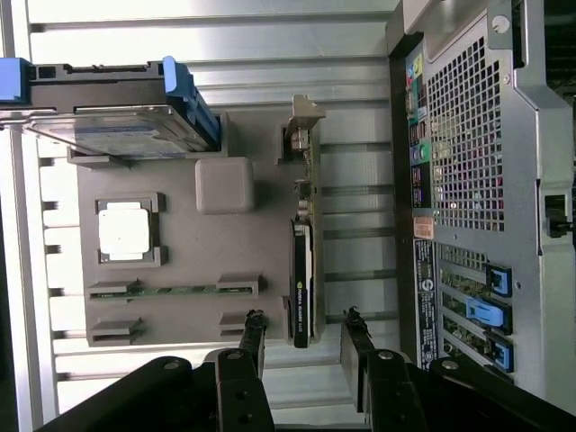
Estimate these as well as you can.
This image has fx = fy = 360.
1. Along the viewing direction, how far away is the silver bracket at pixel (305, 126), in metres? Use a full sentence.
The silver bracket at pixel (305, 126) appears at a camera distance of 0.234 m.
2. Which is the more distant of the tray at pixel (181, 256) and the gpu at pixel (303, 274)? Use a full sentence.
Of the two, the tray at pixel (181, 256) and the gpu at pixel (303, 274), the farther is the tray.
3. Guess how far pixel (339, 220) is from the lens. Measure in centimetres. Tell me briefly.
Looking through the camera, pixel (339, 220) is about 33.0 cm away.
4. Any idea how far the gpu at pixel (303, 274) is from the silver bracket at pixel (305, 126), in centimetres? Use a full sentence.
The real-world distance between the gpu at pixel (303, 274) and the silver bracket at pixel (305, 126) is approximately 10.1 cm.
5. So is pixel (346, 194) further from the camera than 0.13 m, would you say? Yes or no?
Yes
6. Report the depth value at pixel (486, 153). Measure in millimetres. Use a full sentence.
From the viewpoint of this photo, pixel (486, 153) is 204 mm away.
